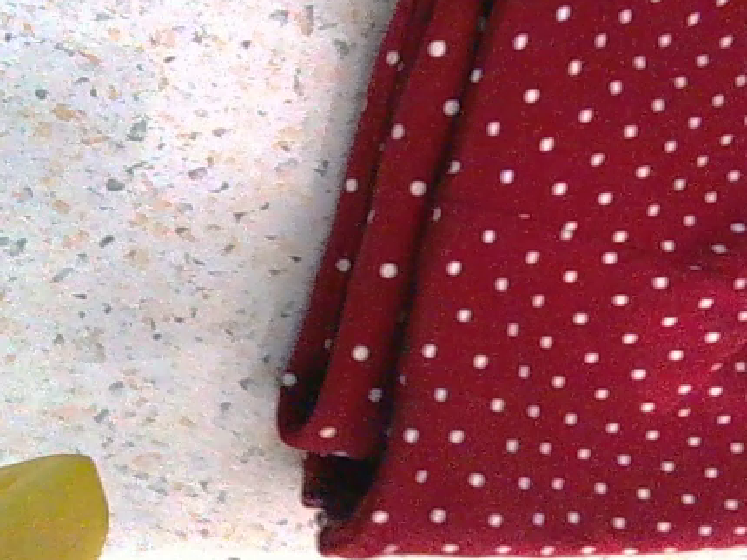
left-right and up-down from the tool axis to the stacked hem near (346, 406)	0.018 m to the left, 0.022 m down
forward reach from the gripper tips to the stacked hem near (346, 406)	0.044 m
